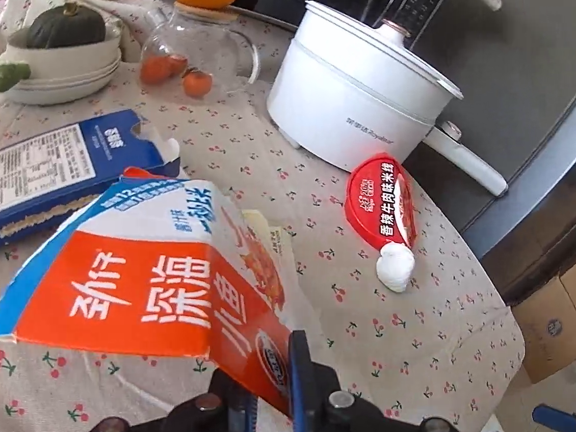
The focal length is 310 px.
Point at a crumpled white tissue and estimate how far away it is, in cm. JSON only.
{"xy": [394, 266], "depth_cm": 28.0}
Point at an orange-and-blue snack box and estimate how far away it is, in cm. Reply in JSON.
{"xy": [144, 292], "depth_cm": 7.6}
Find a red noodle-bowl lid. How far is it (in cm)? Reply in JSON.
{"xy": [381, 204], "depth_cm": 32.3}
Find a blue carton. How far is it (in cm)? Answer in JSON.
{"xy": [56, 181], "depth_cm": 16.5}
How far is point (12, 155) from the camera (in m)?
0.167
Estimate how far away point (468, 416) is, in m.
0.229
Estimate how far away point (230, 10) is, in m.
0.300
